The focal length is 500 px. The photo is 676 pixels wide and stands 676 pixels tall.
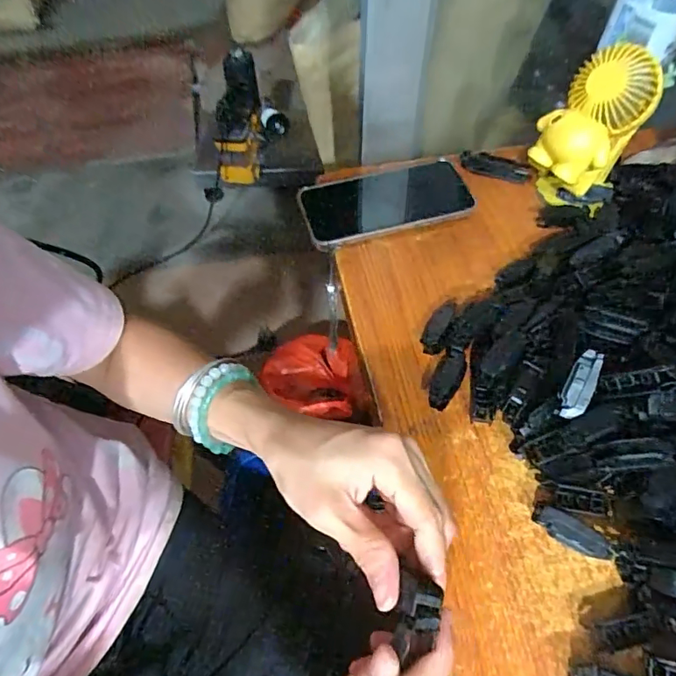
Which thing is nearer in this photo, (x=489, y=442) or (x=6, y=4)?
(x=489, y=442)

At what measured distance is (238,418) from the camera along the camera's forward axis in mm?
301

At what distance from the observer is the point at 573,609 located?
309 mm

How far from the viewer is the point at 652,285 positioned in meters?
0.361

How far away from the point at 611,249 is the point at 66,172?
1.470 metres

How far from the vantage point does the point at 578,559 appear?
32.5cm

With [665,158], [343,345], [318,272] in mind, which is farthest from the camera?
[318,272]

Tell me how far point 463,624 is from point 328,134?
24.22 inches

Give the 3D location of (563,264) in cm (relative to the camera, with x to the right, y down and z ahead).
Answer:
(19.0, -6.2, 41.9)

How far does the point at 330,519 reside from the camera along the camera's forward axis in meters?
0.243

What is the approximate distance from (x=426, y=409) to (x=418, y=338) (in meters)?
0.064

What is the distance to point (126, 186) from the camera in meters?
1.420

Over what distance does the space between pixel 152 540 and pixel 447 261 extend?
35.5 cm

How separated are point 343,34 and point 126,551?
0.630 meters

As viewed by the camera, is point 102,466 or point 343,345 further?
point 343,345

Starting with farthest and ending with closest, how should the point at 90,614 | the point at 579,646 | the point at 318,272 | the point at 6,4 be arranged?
the point at 6,4 → the point at 318,272 → the point at 90,614 → the point at 579,646

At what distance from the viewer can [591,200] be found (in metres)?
0.495

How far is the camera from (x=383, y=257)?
1.537ft

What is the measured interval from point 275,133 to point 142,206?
0.467 metres

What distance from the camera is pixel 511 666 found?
0.960 ft

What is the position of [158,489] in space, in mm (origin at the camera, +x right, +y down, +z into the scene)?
(-162, 137, 450)

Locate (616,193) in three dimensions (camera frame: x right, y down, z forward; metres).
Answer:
(0.270, -0.140, 0.482)

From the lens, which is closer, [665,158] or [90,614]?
[90,614]
